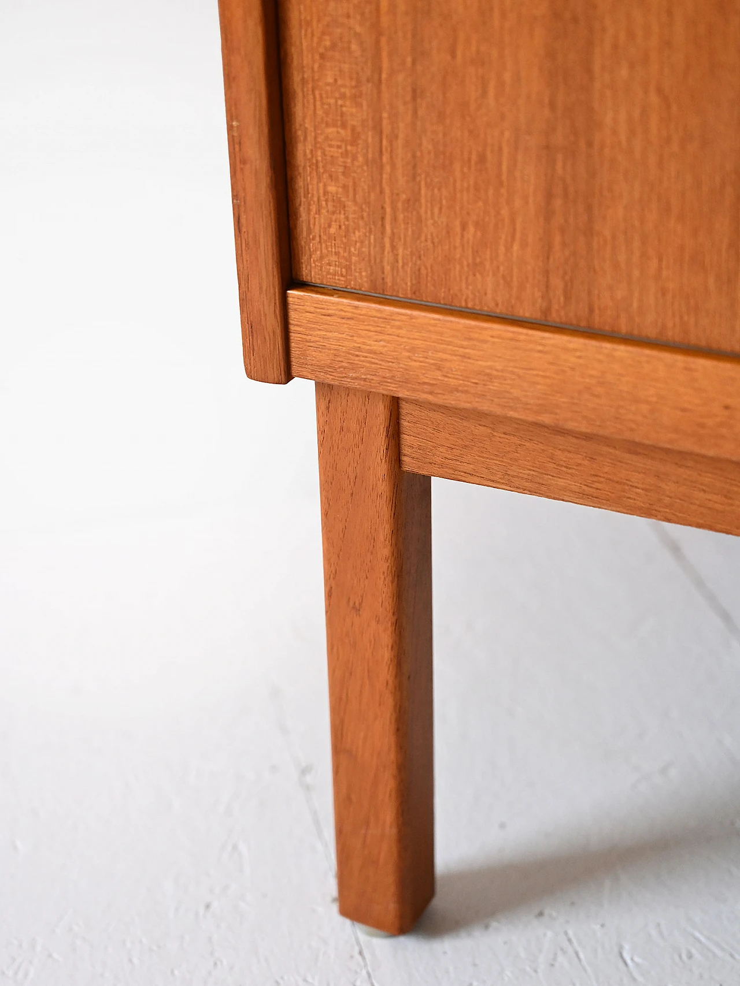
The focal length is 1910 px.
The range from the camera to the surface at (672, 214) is 49.8 centimetres.
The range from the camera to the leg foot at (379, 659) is 61.2 centimetres.
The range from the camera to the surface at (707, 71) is 48.2 centimetres.
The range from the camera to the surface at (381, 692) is 61.7 centimetres.
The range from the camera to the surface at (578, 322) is 52.0 centimetres.
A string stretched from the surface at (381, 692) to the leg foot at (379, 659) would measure 1.2 centimetres.
